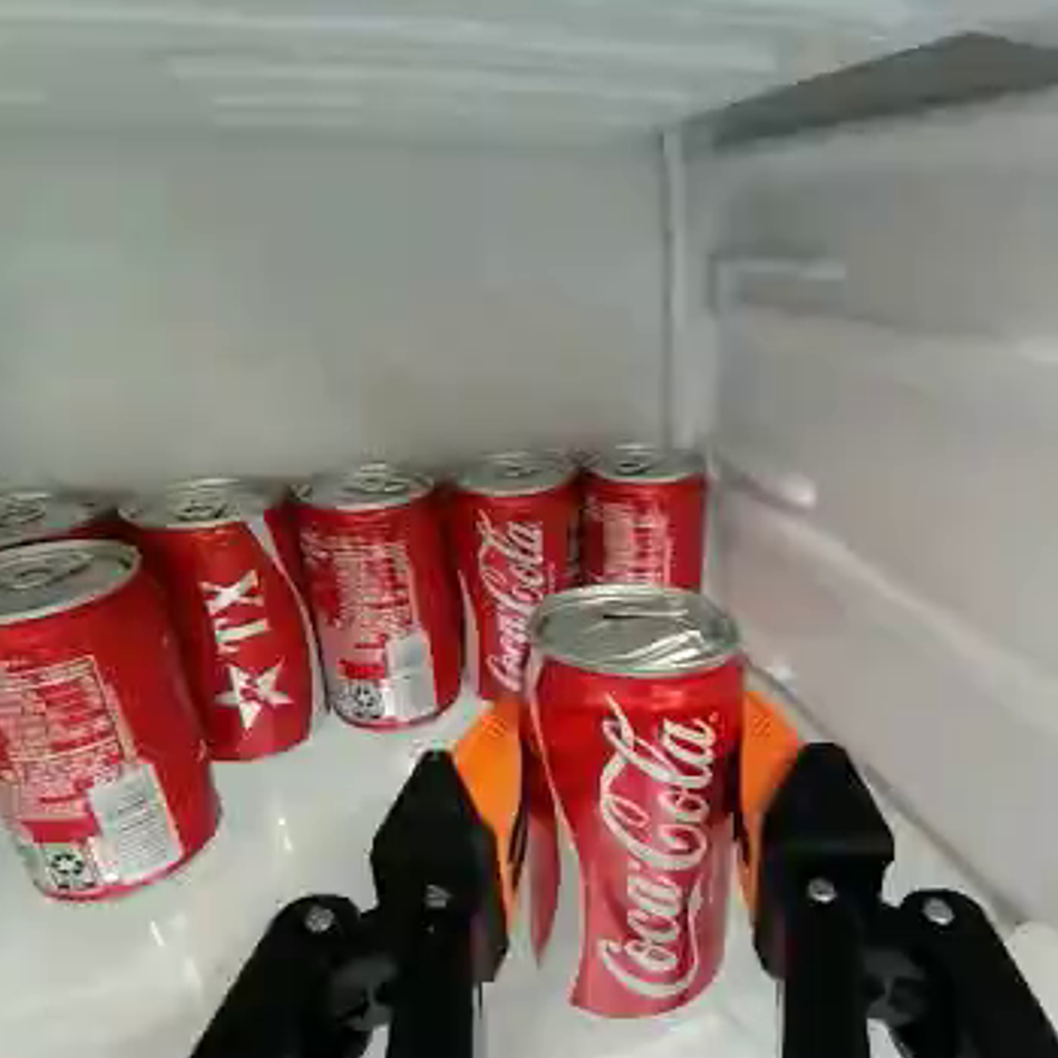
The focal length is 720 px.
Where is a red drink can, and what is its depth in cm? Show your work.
Location: (383, 598)
Edge pixels: (358, 469), (410, 725)
Size in pixels = √((410 - 358)² + (725 - 469)²) = 261 px
True size ≈ 10.6 cm
Distance from the camera = focal length × true size / size in pixels = 720 × 10.6 / 261 = 29.2 cm
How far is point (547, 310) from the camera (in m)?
0.33
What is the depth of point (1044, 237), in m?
0.18
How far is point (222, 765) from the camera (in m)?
0.28
